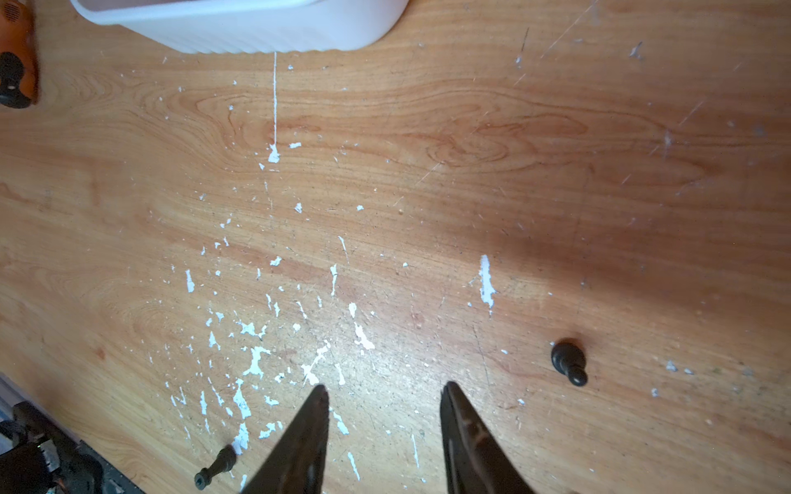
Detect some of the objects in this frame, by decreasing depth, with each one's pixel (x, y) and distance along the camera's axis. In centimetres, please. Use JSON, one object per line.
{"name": "black chess pawn", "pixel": [225, 460], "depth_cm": 23.8}
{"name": "white plastic container", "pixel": [187, 26], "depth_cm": 16.8}
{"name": "black chess pawn", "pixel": [569, 360], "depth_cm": 14.0}

